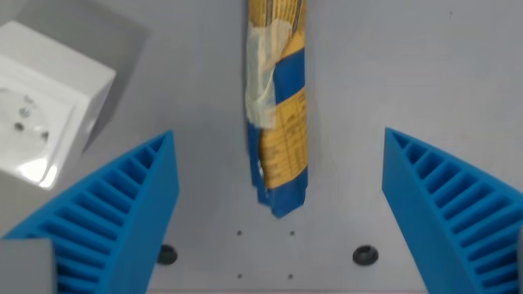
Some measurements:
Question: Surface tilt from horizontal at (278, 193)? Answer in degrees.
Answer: 23°

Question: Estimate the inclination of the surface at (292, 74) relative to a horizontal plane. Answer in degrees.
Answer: 49°

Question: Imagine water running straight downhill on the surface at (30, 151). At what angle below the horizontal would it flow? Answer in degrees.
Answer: 42°

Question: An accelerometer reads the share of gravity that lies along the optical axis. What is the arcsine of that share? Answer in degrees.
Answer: 65°

